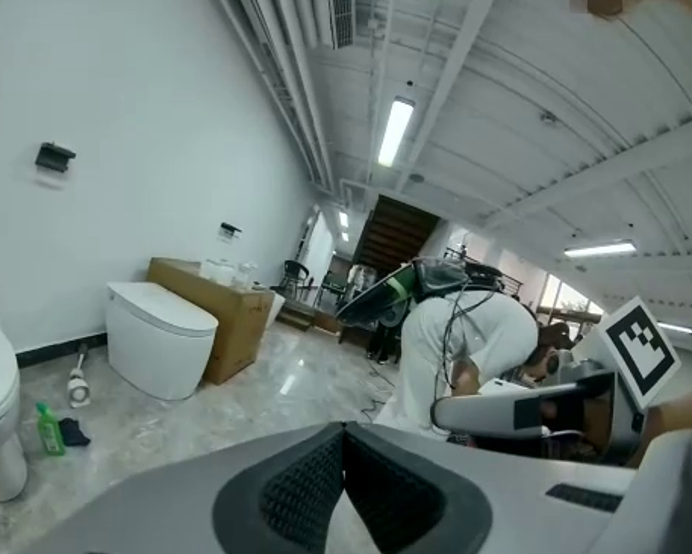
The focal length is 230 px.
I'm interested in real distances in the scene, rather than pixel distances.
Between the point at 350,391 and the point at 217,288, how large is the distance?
1440 millimetres

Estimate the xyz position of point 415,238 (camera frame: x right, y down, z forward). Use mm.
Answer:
(1502, -856, 4890)

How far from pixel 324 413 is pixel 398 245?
412.6 cm

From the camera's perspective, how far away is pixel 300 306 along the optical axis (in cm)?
388.0

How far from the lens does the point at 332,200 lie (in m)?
5.10

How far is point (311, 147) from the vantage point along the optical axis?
3.07 meters

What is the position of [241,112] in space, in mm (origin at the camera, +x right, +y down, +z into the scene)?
(-931, -1527, 1803)

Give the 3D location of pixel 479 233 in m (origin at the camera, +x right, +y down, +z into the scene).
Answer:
(2.409, -0.836, 3.866)

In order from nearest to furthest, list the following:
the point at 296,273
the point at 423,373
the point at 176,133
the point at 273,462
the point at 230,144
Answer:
the point at 273,462
the point at 423,373
the point at 176,133
the point at 230,144
the point at 296,273

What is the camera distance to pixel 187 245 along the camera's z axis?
69.86 inches

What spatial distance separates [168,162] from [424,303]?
1.83 metres

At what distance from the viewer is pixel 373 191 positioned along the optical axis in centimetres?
422.9

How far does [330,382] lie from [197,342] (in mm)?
1340

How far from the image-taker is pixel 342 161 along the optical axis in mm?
3914

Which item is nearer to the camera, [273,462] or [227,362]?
[273,462]

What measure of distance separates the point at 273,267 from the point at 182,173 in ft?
8.82

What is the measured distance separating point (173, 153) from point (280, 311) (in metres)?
2.72

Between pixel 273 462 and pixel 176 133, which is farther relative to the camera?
pixel 176 133

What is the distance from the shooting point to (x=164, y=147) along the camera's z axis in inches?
47.60

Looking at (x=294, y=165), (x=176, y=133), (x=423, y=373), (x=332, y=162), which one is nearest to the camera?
(x=423, y=373)

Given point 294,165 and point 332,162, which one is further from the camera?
point 332,162

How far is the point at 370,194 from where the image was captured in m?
4.47

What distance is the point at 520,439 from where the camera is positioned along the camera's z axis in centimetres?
10.4
